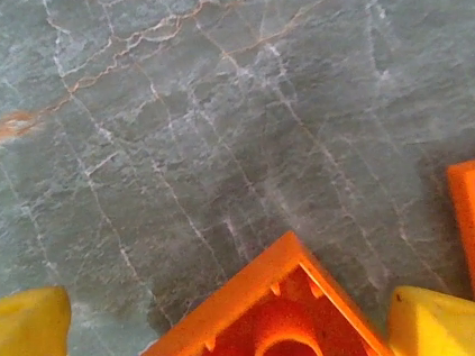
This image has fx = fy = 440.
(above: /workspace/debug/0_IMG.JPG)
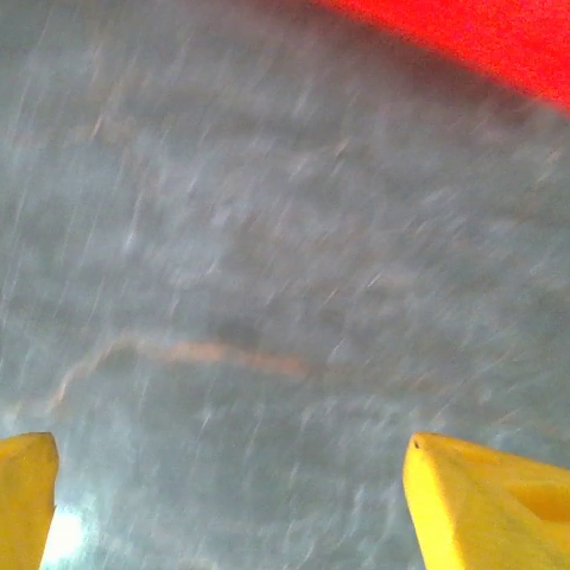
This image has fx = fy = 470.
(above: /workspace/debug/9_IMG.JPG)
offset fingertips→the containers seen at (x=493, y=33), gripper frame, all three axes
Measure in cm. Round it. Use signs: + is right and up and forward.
9, 8, 12
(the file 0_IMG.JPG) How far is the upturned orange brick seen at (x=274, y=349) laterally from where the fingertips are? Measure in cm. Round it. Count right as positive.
1
